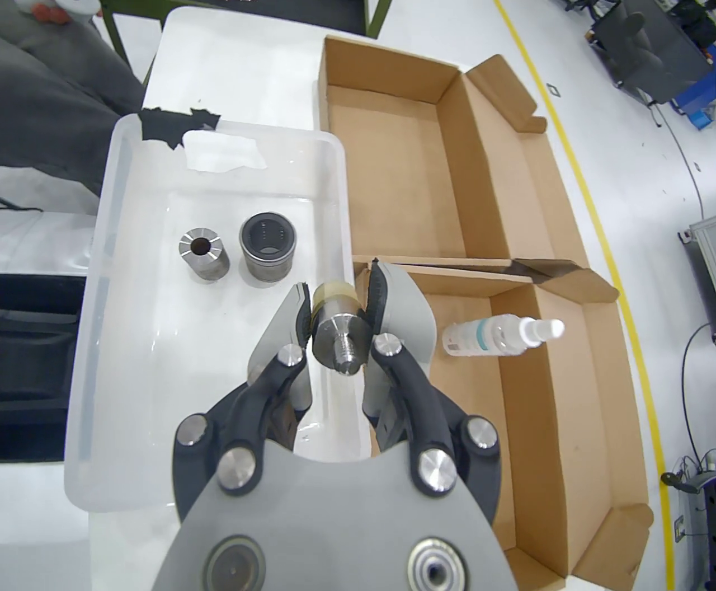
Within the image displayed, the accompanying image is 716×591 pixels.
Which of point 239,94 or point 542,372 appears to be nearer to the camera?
point 542,372

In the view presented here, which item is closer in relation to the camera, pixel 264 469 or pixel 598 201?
pixel 264 469

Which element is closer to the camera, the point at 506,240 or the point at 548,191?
the point at 506,240

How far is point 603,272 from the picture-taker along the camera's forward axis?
136.7 cm

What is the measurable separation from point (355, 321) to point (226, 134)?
0.767ft

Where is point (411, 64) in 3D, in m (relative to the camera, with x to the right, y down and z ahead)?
(0.094, -0.323, 0.377)

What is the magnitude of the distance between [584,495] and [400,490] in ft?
1.31

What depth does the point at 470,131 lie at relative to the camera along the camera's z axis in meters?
0.37

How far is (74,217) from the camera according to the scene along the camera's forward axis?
1.587 feet

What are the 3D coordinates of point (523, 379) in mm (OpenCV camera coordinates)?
(210, 114, 309)

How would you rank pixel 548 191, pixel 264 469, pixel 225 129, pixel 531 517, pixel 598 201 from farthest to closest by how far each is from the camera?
pixel 598 201, pixel 548 191, pixel 531 517, pixel 225 129, pixel 264 469

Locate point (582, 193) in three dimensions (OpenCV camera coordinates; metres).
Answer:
(1.407, -0.544, 1.507)

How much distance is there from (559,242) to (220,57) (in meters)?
0.61

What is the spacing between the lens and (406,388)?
7.6 cm

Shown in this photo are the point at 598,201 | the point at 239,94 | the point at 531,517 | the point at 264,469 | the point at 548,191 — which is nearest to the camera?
the point at 264,469

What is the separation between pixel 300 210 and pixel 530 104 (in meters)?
0.46

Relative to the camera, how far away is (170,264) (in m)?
0.28

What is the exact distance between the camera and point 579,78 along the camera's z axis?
196.2 centimetres

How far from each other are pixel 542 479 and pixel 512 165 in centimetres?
42.9

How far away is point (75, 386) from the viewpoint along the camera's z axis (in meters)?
0.16

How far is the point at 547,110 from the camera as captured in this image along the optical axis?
167.1 cm

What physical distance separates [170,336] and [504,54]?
2590mm

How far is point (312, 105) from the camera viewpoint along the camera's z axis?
387 millimetres
